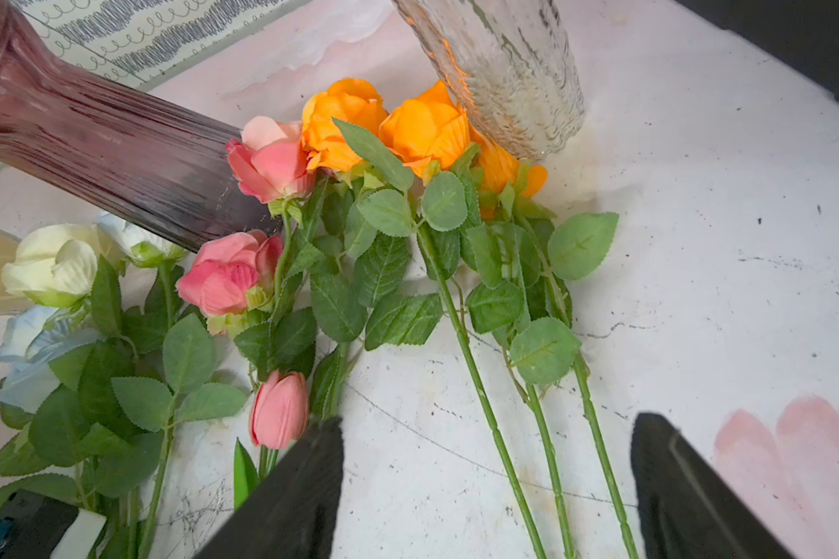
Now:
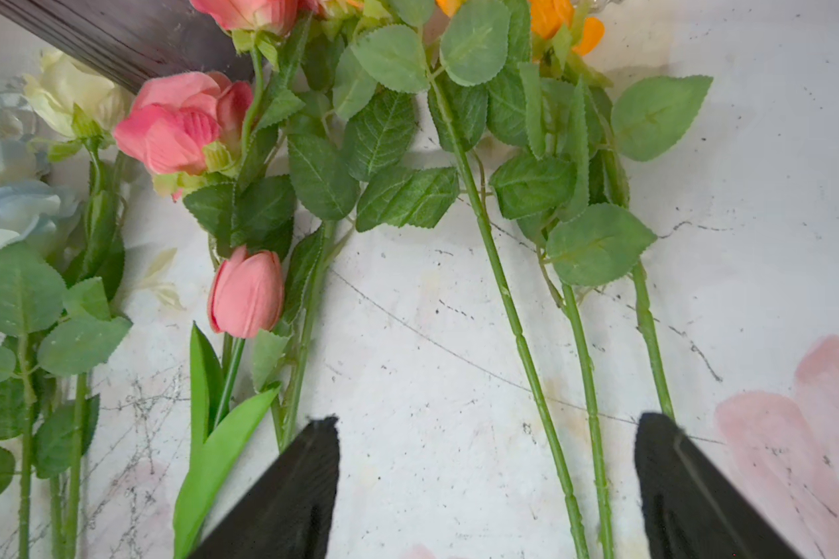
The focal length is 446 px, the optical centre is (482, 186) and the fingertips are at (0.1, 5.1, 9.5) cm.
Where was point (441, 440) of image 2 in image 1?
[440, 529]
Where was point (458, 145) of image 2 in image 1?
[439, 275]
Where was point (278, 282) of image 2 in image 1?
[304, 398]
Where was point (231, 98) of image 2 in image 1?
[266, 249]
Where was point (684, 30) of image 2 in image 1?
[605, 171]
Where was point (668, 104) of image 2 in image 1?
[592, 234]
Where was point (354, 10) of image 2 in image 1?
[358, 177]
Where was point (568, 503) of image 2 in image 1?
out of view
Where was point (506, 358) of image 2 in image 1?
[489, 450]
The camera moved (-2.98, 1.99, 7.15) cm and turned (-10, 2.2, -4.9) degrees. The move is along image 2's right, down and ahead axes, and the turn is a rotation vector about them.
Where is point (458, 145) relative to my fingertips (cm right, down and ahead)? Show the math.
In image 1: (439, 275)
Lens distortion: small, but non-square pixels can throw off triangulation
Depth by eye: about 23.0 cm
Right of the camera = (x - centre x) * depth / focal length = (458 - 482) * 23.0 / 446 = -1.2 cm
Down from the camera = (y - centre y) * depth / focal length = (145 - 186) * 23.0 / 446 = -2.1 cm
From the fingertips = (right, down, depth) - fingertips = (-1.2, -2.1, 23.0) - (0.1, 5.1, 9.5) = (-1.3, -7.2, 13.5) cm
If I closed now, would that point be between the fingertips? no
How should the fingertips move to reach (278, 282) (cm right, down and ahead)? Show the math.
In image 1: (304, 398)
Lens distortion: small, but non-square pixels can throw off triangulation
Depth by eye: about 23.9 cm
Right of the camera: about -10.9 cm
Down from the camera: about 4.8 cm
From the fingertips = (right, down, depth) - fingertips = (-10.9, 4.8, 23.9) - (0.1, 5.1, 9.5) = (-11.0, -0.3, 14.4) cm
If I closed now, would that point be between the fingertips? no
